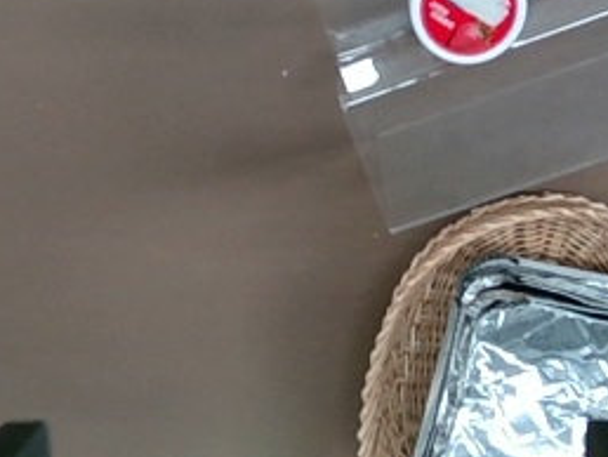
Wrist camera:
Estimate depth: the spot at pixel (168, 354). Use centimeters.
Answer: 68.8cm
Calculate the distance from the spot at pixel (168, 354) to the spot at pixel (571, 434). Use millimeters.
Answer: 281mm
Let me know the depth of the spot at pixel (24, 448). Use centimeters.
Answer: 13.9cm
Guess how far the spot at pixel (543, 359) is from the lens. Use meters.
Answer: 0.582m
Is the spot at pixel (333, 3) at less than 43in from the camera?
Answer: Yes
